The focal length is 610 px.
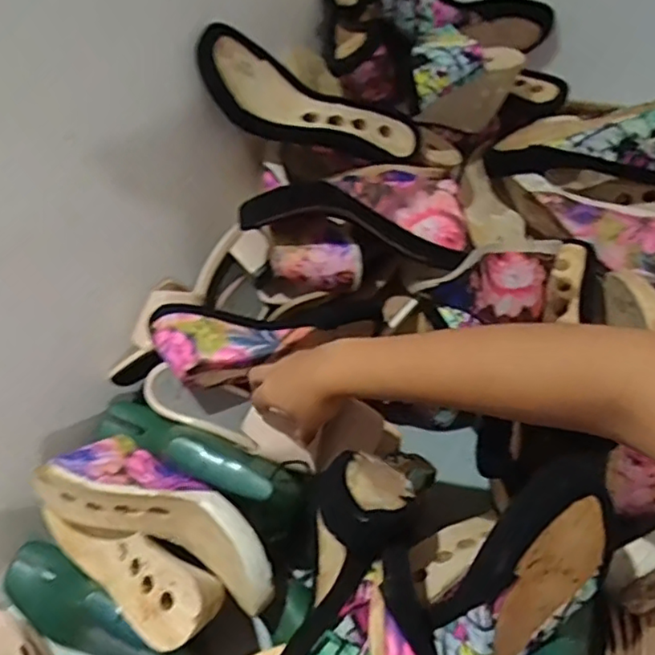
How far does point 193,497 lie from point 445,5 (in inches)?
25.98

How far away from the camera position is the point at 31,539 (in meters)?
0.629

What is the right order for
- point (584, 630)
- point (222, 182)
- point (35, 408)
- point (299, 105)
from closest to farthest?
point (584, 630)
point (35, 408)
point (299, 105)
point (222, 182)

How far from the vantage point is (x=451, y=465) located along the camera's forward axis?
68.2 centimetres

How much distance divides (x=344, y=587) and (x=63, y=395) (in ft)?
1.166

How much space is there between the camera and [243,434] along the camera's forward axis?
23.91 inches

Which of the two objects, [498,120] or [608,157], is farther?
[498,120]

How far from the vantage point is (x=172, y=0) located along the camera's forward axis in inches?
24.99

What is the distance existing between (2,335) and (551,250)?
489mm

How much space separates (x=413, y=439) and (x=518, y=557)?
321 millimetres

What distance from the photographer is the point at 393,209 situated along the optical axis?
595mm

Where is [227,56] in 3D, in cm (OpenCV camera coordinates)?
(-10.5, -28.4, 64.0)

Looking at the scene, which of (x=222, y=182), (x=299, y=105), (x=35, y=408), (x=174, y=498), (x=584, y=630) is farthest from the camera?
(x=222, y=182)

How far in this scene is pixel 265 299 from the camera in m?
0.744

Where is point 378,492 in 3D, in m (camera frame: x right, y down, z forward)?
(0.040, 0.130, 0.480)

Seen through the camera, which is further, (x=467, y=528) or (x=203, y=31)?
(x=203, y=31)

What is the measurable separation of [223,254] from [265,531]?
306 millimetres

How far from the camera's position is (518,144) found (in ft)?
2.222

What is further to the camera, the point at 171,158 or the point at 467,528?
the point at 171,158

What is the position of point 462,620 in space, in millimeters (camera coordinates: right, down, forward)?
(89, 193, 402)

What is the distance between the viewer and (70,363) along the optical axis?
0.628 m

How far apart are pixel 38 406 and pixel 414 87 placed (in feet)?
1.633

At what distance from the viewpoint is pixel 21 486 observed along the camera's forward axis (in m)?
0.600
